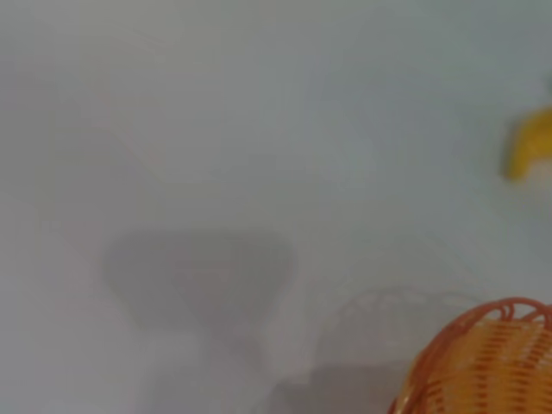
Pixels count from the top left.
Q: Compute the depth of the spot at pixel (319, 343) in camera coordinates. (Unit: cm) Use a full sentence.
A: The picture puts the spot at pixel (319, 343) at a depth of 29.4 cm.
Q: Estimate the true distance between the spot at pixel (205, 265) and the spot at pixel (174, 364). (Unit: cm) Use a full sentence.
A: The Euclidean distance from the spot at pixel (205, 265) to the spot at pixel (174, 364) measures 5.9 cm.
Q: Find the distance between the spot at pixel (174, 364) and the camera. (Unit: cm) Use a full sentence.
A: Relative to the camera, the spot at pixel (174, 364) sits at a depth of 26.9 cm.
Q: In terms of distance from the camera, does the spot at pixel (150, 133) exceed the spot at pixel (288, 347)? Yes or no?
A: yes
Q: The spot at pixel (205, 265) is how far from the camera (cm)? Use a full sentence.
A: The camera sees the spot at pixel (205, 265) at a depth of 30.3 cm.
Q: distance camera the spot at pixel (61, 308)
(Unit: cm) Use a full sentence.
A: The z-distance from the camera to the spot at pixel (61, 308) is 27.1 cm.
Q: Find the real distance, not the image one, between the spot at pixel (150, 133) and the spot at pixel (412, 326). (Unit: cm) Use a full sentence.
A: A straight line from the spot at pixel (150, 133) to the spot at pixel (412, 326) would be 20.5 cm long.
Q: Depth estimate for the spot at pixel (412, 326), please. (Unit: cm) Use a full sentence.
A: The camera sees the spot at pixel (412, 326) at a depth of 31.5 cm.
